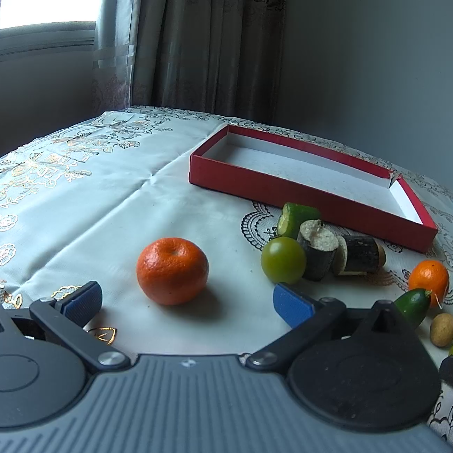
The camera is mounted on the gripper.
Question: Which of the green round fruit @ <283, 257> or the tangerine @ <173, 268> could be slid right, as the camera sees it, without getting any closer to the other?
Answer: the green round fruit

Question: Of the two ends of the x-interval covering the tangerine @ <173, 268> and the green chunk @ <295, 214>, which, right or left, is set by the green chunk?
Answer: right

